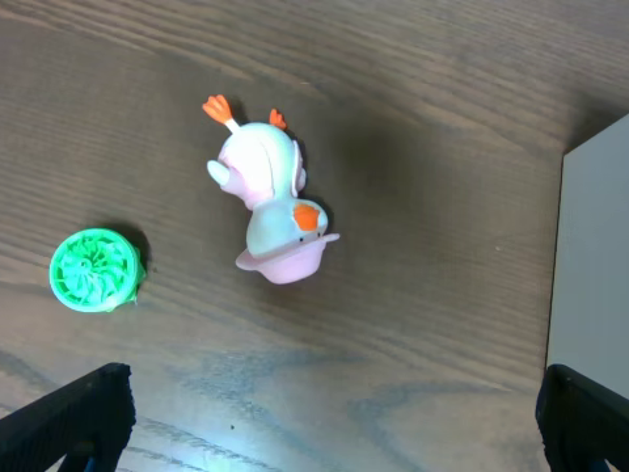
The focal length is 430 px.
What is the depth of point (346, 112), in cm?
33.0
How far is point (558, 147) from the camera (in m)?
0.341
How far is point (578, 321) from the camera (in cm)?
27.4
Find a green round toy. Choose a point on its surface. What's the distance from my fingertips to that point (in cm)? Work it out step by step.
Where the fingertips would meet: pixel (325, 387), depth ≈ 9.5 cm
Green round toy: pixel (97, 273), depth ≈ 25.7 cm
Ahead = object depth - fingertip depth = 25.7 - 9.5 = 16.2 cm
Right of the fingertips ≈ -14.0 cm
Down from the fingertips ≈ -1.2 cm
Straight-line distance = √(ahead² + right² + down²) = √(16.2² + (-14.0)² + (-1.2)²) = 21.4 cm
